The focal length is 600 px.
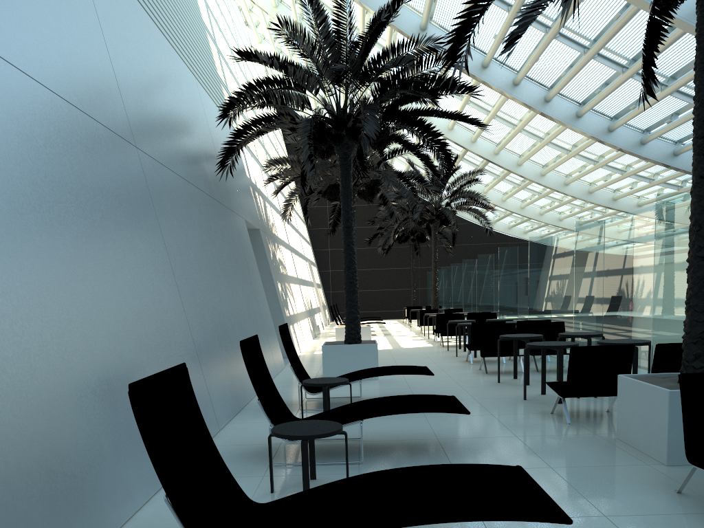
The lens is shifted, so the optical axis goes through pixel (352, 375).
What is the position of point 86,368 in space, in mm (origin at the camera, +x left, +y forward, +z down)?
(1846, 4176, -47)

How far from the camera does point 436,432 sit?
6.53 metres

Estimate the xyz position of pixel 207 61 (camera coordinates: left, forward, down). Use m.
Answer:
(3.20, 13.31, -6.97)

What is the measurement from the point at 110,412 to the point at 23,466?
117cm

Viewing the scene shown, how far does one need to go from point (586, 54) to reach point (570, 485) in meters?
12.2

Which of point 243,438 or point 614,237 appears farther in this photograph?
point 614,237

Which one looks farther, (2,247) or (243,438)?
(243,438)

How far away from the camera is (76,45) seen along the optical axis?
18.2 ft

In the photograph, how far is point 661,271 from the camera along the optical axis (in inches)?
300

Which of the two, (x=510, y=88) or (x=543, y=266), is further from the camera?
(x=510, y=88)

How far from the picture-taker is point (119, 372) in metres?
4.69

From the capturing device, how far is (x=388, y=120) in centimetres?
1052

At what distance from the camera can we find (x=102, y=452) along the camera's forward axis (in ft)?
13.4

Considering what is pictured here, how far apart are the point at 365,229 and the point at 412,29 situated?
62.6 ft

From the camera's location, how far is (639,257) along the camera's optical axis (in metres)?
9.07

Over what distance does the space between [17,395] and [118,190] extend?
9.99ft

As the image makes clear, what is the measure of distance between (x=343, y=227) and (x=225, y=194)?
233 cm

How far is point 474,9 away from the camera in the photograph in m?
5.98

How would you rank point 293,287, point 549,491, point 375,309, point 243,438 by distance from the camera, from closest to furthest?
point 549,491
point 243,438
point 293,287
point 375,309

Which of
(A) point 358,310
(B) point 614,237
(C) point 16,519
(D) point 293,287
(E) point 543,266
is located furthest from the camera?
(D) point 293,287

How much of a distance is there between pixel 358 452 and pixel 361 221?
30.7 m

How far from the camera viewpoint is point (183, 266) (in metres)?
7.24

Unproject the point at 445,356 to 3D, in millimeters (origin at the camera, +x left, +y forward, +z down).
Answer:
(-2211, 14228, -453)
